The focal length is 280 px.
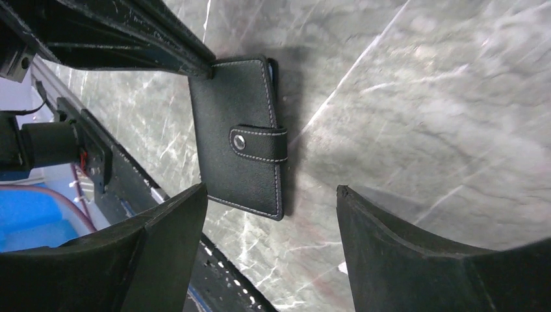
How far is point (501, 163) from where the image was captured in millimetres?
113

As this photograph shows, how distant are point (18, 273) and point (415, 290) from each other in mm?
75

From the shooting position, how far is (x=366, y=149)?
0.148m

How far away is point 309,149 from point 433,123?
0.227 ft

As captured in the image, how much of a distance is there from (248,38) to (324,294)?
0.176m

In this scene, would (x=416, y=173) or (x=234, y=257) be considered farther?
(x=234, y=257)

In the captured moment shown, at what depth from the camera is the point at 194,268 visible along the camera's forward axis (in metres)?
0.277

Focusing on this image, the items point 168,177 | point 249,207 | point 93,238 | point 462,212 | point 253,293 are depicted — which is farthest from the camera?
point 168,177

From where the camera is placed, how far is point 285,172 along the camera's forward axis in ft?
0.607

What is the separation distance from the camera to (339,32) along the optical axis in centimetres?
14.8

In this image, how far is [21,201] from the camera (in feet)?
1.819

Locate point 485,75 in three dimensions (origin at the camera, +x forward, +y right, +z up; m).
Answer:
(0.112, 0.082, 0.032)

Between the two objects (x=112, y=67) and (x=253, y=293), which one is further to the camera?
(x=253, y=293)

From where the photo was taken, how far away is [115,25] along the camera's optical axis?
124 mm

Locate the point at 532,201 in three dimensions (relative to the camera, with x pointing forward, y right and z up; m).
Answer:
(0.108, 0.098, -0.018)

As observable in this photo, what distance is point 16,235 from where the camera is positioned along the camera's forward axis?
1.635ft

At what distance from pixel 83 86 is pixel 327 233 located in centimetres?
42.0

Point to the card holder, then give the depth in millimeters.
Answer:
[237,140], 180 millimeters
